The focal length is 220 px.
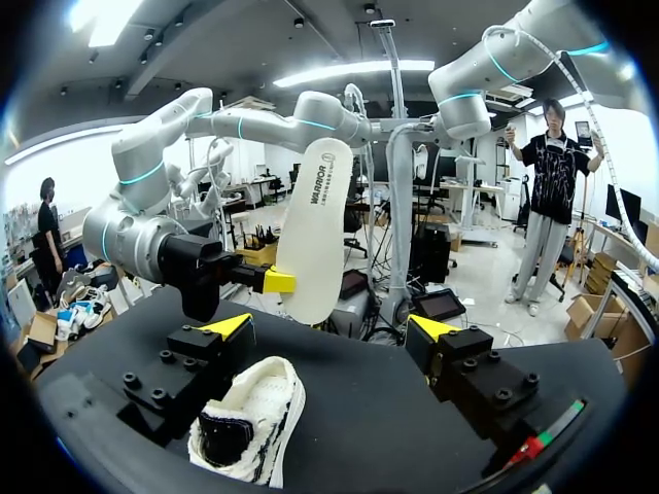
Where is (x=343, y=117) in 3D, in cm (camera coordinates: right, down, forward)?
(3.6, -37.4, 58.4)

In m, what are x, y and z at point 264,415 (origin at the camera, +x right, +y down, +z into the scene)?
(-0.083, 0.216, 0.196)

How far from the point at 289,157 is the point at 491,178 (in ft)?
19.115

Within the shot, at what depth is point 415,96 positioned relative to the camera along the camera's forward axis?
3925 millimetres

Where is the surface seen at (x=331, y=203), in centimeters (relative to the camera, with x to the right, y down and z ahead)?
(-0.1, -4.7, 26.6)

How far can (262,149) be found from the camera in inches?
232.48

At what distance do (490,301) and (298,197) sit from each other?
6.591 feet

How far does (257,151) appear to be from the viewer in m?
5.794

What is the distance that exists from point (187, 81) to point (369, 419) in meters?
5.268

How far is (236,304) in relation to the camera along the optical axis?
1.466 feet

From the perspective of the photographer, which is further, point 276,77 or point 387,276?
point 276,77

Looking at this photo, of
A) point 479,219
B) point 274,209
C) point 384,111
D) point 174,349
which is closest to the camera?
point 174,349

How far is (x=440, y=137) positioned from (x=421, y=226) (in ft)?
2.615

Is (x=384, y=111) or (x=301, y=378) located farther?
(x=384, y=111)

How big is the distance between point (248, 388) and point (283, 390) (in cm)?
4.7

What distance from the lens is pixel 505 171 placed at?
374.5 centimetres

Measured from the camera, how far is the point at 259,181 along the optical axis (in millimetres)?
5816

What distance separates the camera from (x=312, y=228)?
0.264 metres

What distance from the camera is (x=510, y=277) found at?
1.798 metres

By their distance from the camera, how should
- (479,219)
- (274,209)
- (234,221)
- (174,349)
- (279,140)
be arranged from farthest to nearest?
1. (274,209)
2. (479,219)
3. (234,221)
4. (279,140)
5. (174,349)

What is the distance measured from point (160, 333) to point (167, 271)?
0.233m

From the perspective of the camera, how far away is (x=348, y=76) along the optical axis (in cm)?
354.0

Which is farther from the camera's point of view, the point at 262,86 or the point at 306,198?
the point at 262,86
